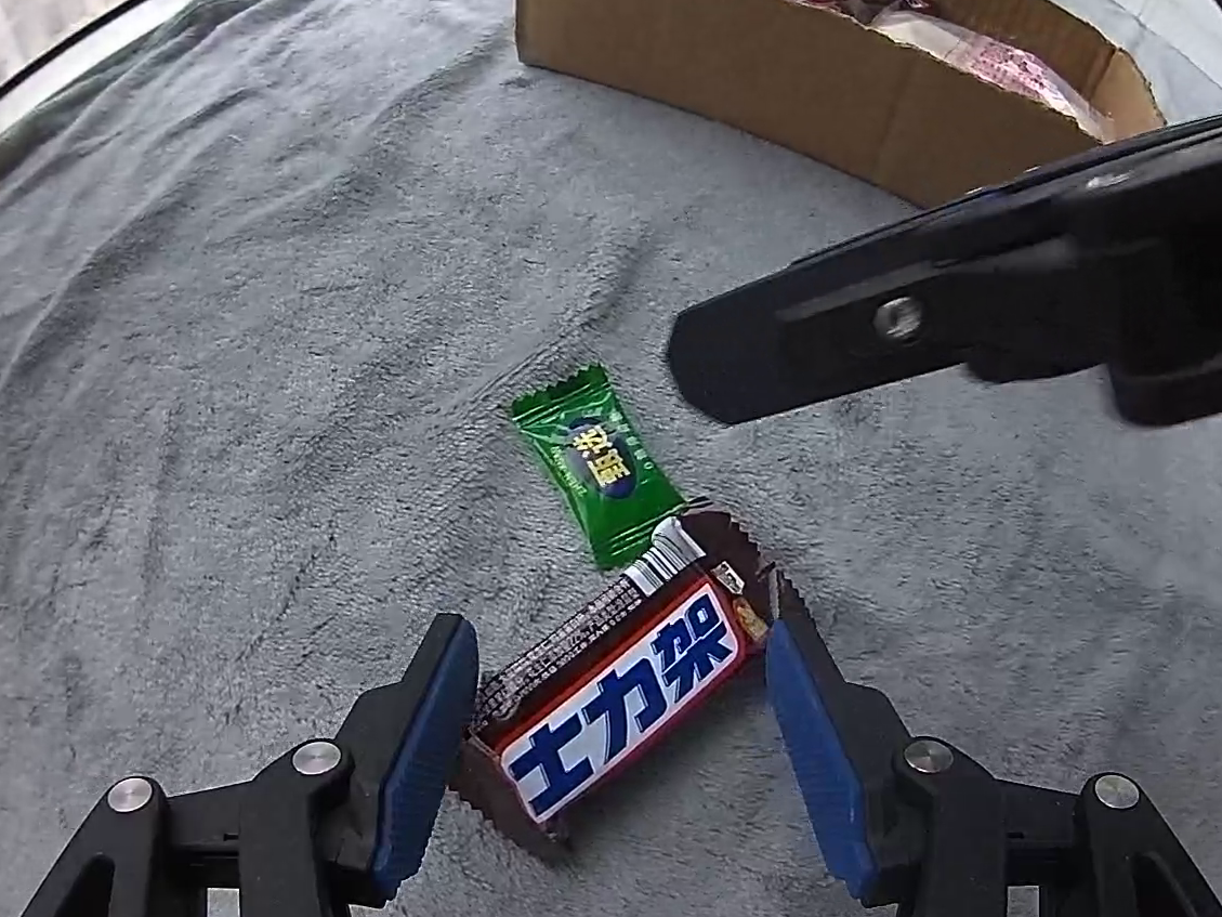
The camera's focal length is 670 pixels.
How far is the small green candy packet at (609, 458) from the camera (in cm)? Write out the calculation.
Actual span: about 2.2 cm
Edge pixels: (560, 488), (640, 441)
Apparent span = sqrt((640 - 560)^2 + (488 - 441)^2) = 93 px
Distance from the camera = focal length * actual span / apparent span = 670 * 2.2 / 93 = 15.8 cm
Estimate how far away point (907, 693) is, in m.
0.137
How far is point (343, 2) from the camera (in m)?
0.268
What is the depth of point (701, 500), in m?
0.154
